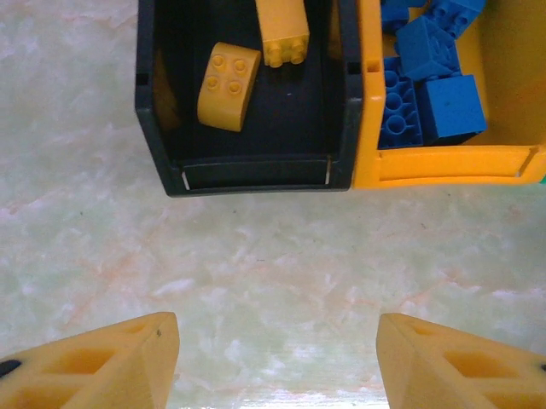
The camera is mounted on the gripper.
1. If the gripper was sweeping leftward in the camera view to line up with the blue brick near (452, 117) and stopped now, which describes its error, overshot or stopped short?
overshot
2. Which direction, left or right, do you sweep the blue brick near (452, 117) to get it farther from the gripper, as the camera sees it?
right
